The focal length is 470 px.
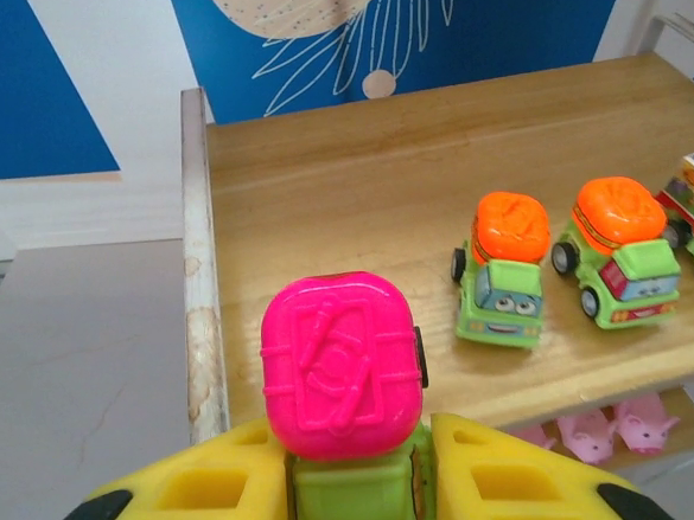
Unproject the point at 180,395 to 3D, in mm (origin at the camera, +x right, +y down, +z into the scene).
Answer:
(-184, 150, 518)

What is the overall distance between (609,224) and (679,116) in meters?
0.14

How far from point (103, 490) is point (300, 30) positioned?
46.2cm

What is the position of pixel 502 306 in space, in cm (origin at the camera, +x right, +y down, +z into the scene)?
(5.2, 1.6, 15.6)

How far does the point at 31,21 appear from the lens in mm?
433

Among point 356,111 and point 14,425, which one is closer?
point 356,111

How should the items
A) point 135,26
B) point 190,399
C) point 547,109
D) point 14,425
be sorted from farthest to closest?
point 14,425 → point 135,26 → point 547,109 → point 190,399

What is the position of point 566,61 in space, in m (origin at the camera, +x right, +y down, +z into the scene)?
(0.233, -0.211, 0.488)

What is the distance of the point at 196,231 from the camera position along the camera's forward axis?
0.18m

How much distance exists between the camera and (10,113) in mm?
501

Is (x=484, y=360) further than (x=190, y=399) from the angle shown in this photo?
Yes

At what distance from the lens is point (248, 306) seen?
0.611 ft

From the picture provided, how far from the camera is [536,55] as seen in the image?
481 mm

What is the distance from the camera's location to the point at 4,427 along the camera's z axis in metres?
0.50

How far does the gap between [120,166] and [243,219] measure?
0.42m

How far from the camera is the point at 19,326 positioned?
584 mm

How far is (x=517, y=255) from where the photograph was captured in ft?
0.51

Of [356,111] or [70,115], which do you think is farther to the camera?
[70,115]

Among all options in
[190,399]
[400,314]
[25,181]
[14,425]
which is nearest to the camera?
[400,314]

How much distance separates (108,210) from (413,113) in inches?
19.65

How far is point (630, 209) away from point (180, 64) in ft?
1.46

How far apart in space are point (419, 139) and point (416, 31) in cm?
26.5

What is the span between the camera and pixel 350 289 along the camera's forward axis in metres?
0.07
